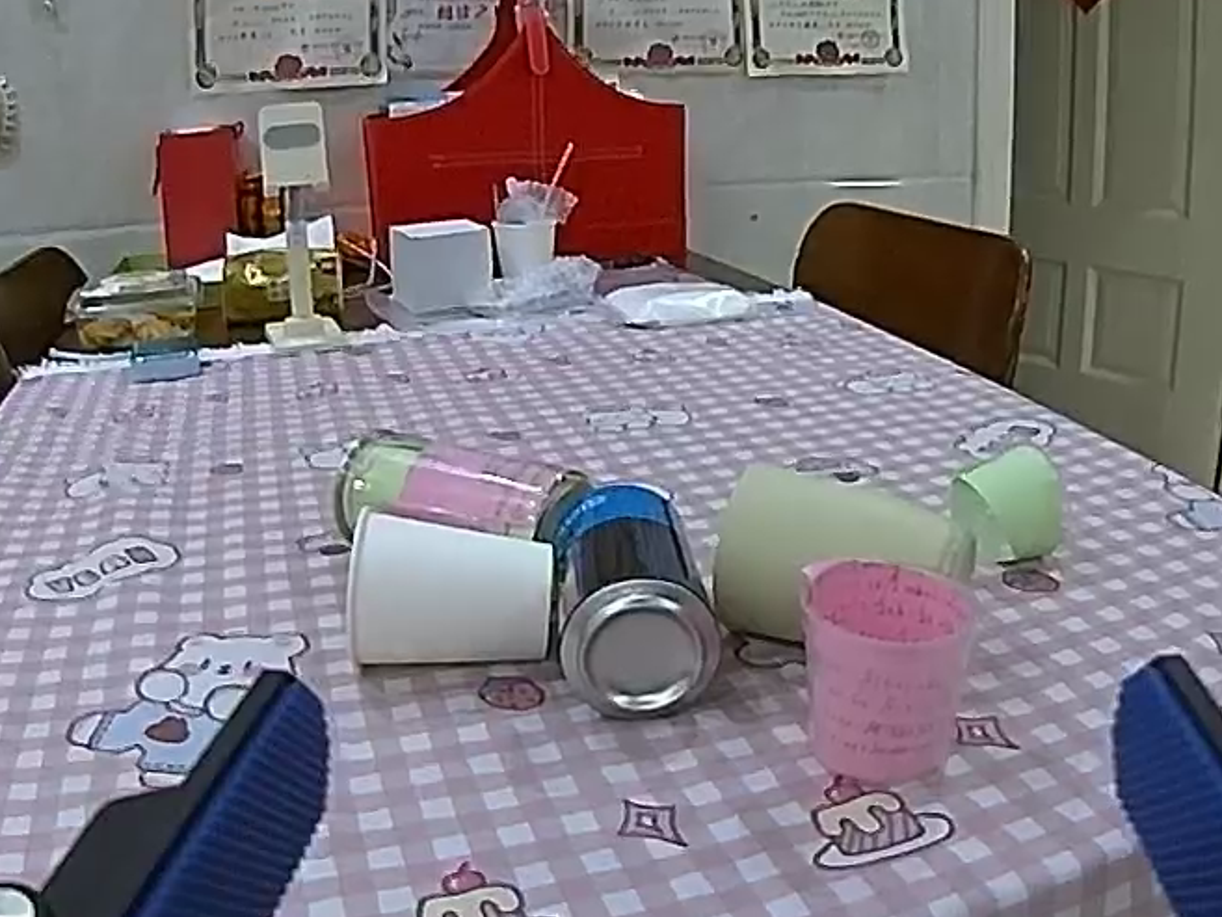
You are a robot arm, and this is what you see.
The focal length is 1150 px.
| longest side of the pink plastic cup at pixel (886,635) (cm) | 8.6 |
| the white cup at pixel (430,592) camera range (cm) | 47.4 |
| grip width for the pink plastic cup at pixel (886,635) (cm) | 5.6 |
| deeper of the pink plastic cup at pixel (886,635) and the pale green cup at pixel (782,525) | pale green cup |
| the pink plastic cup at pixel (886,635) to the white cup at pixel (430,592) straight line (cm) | 19.3 |
